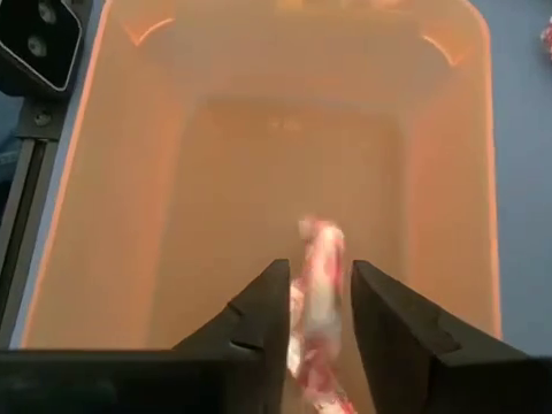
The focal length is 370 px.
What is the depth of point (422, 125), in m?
0.17
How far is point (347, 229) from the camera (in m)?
0.17
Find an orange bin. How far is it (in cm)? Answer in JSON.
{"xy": [277, 109], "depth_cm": 18.4}
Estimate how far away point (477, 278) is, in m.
0.11
